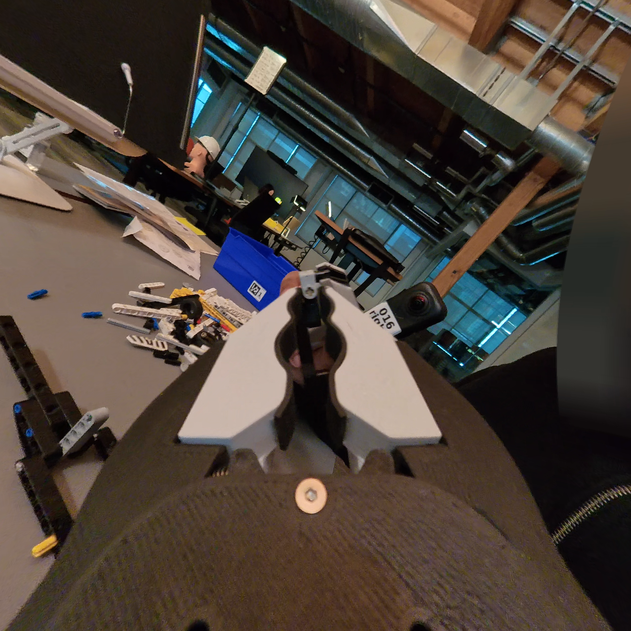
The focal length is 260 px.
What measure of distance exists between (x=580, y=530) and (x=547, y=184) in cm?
385.4

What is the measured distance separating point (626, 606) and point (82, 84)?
66.0 centimetres

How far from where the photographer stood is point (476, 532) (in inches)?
1.80

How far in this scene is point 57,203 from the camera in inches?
15.33

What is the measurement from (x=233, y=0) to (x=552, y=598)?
262.12 inches

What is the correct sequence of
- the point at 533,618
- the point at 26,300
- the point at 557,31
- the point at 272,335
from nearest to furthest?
the point at 533,618
the point at 272,335
the point at 26,300
the point at 557,31

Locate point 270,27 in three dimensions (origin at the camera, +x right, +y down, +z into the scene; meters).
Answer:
(-0.695, -4.494, 4.130)

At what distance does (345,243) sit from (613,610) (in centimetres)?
177.2

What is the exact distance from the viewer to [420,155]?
14.054 ft

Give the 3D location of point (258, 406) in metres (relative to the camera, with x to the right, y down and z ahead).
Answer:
(-0.015, 0.025, 0.071)

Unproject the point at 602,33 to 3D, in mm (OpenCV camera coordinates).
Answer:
(2183, -2143, 2011)

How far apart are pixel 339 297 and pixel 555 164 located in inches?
136.06

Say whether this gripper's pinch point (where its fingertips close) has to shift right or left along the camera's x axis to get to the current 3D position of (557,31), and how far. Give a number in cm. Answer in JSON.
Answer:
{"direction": "right", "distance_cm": 181.5}

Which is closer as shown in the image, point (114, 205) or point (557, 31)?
point (114, 205)

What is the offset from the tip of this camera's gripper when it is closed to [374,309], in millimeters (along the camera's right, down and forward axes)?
(66, 8, 147)

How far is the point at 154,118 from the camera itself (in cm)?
41.9

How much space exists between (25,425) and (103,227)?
39.8 cm

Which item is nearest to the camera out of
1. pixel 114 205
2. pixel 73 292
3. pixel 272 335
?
pixel 272 335

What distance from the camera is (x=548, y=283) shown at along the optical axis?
3.612 metres

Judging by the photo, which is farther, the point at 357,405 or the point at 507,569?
the point at 357,405

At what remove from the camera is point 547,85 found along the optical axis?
2.432 metres

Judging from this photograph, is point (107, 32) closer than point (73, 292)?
No

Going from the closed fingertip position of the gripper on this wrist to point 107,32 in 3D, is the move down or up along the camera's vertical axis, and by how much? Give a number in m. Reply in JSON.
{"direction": "up", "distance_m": 0.337}

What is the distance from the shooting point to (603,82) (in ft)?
7.372

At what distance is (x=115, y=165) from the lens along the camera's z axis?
382.1 centimetres

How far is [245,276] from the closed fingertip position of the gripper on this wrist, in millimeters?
478

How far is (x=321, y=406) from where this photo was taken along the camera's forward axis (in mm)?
365
